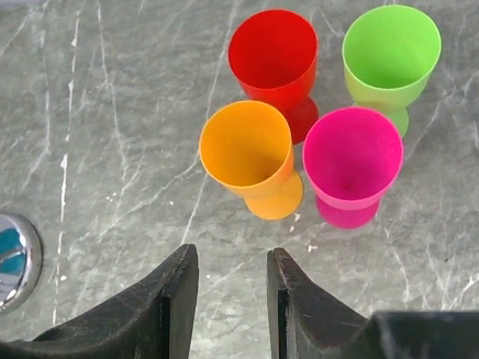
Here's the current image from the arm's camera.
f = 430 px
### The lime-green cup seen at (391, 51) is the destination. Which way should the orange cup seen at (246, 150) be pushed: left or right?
right

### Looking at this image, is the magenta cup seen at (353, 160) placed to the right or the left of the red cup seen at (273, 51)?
right

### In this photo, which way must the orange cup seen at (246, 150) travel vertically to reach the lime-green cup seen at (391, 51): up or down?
up

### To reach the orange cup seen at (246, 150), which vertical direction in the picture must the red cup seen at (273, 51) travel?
down

